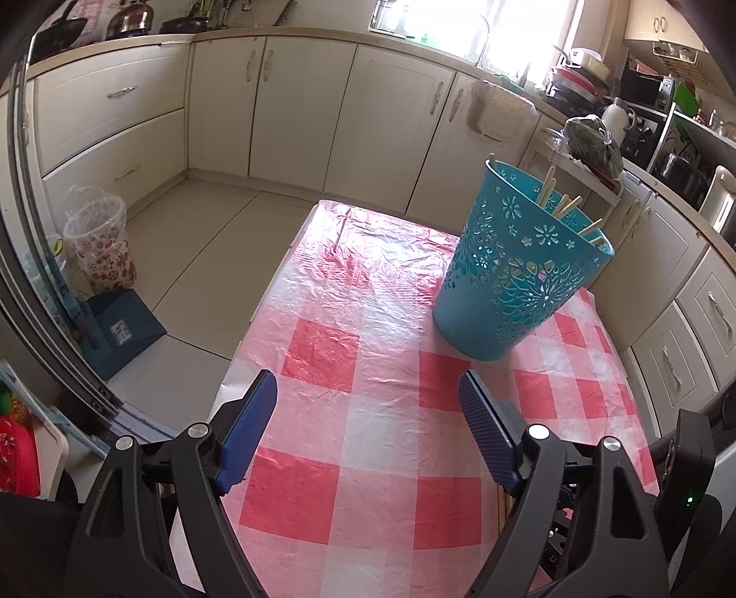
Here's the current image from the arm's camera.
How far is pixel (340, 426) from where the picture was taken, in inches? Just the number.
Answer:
7.2
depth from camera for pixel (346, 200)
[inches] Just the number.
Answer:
46.6
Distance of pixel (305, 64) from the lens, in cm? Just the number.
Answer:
77.4
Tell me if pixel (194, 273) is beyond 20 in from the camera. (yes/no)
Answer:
yes
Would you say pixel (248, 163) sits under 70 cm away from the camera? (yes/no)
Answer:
no
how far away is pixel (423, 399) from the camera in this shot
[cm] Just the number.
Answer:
21.5
